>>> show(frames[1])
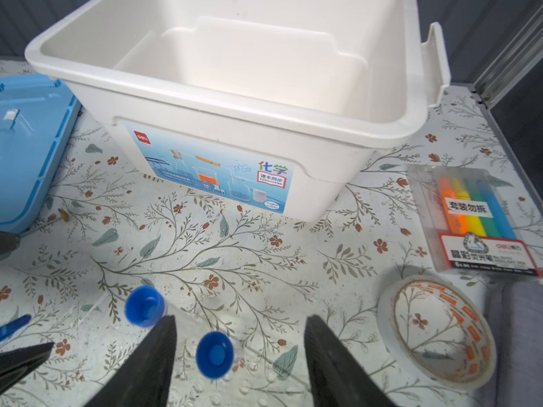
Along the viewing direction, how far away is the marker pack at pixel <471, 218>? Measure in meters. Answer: Estimated at 0.312 m.
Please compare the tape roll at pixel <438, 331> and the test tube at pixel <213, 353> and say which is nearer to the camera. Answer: That's the test tube.
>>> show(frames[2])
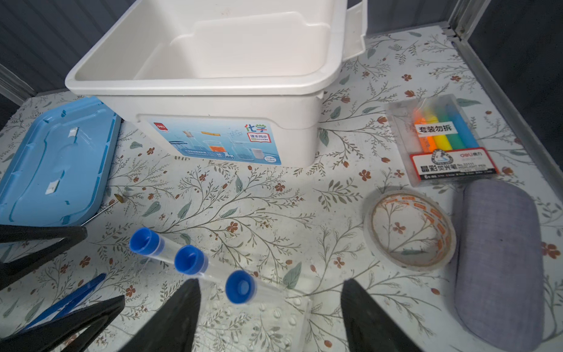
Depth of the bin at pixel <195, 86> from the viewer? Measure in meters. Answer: The camera is 0.188 m from the bin at pixel <195, 86>.
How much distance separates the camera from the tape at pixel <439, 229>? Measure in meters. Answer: About 0.255 m from the camera.
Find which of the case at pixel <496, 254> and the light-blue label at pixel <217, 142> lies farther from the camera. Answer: The farther one is the light-blue label.
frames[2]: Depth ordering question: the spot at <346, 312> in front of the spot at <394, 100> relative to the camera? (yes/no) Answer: Yes
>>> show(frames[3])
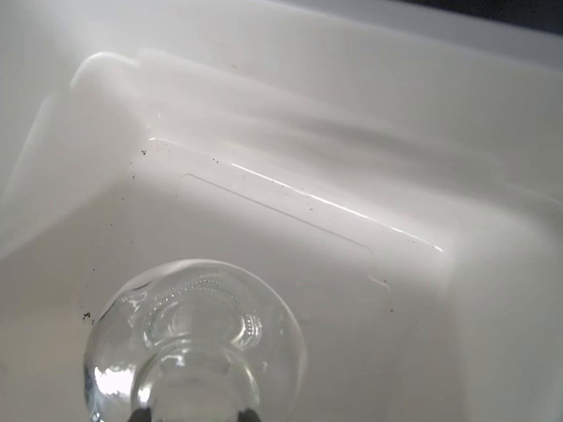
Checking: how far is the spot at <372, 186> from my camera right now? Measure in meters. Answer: Depth: 0.244 m.
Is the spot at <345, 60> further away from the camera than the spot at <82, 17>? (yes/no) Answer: No
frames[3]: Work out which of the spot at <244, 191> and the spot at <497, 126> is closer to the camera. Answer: It's the spot at <497, 126>.
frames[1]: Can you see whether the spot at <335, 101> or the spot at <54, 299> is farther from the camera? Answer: The more distant is the spot at <335, 101>.
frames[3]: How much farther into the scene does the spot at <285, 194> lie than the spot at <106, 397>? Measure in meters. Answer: Looks like 0.203 m.
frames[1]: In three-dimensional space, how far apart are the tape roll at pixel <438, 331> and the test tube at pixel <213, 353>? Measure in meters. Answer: About 0.263 m, straight-line.
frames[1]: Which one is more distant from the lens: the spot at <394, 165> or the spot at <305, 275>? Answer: The spot at <394, 165>, I'd say.
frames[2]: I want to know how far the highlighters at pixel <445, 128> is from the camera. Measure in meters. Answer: I'd estimate 0.306 m.
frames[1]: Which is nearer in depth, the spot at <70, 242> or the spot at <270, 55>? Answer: The spot at <70, 242> is the nearer one.
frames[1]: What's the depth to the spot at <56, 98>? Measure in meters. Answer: Estimated at 0.377 m.
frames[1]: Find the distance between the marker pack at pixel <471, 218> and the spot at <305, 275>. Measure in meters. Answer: 0.214 m or so.
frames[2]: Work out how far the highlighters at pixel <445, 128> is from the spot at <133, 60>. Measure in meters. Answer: Around 0.477 m, point to point.
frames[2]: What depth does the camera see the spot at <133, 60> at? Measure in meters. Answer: 0.307 m, roughly.
